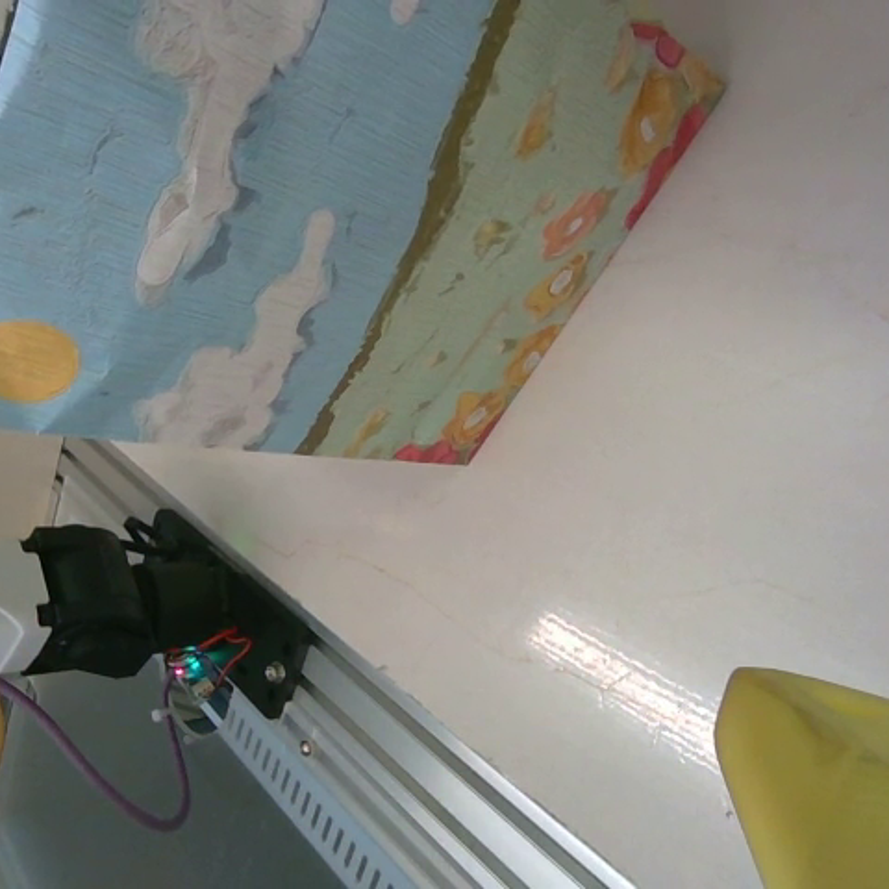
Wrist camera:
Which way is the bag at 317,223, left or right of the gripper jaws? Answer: left
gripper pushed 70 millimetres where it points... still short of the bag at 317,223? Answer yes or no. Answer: Yes
